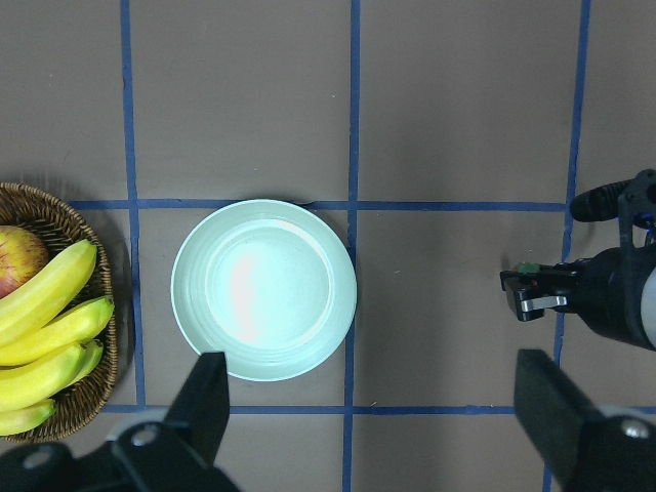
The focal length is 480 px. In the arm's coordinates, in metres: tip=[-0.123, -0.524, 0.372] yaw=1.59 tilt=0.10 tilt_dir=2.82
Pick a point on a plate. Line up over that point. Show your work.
Plate: at (264, 292)
Spot straight below the gripper: (344, 245)
Gap right in the image: about -0.087 m
Gap up in the image: about -0.053 m
Image right, in the arm's axes = (cos(yaw), sin(yaw)) = (cos(1.59), sin(1.59)) = (-0.019, 1.000)
Image up, in the arm's axes = (-sin(yaw), cos(yaw)) = (-1.000, -0.019)
Move = gap right * image right + gap up * image up = -0.087 * (-0.019, 1.000) + (-0.053) * (-1.000, -0.019) = (0.055, -0.086) m
Target = tip + move = (-0.123, -0.524) + (0.055, -0.086) = (-0.068, -0.610) m
Length of the move = sqrt(0.055^2 + (-0.086)^2) = 0.102 m
Already lined up (within 0.02 m)? 0.102 >= 0.02, so no
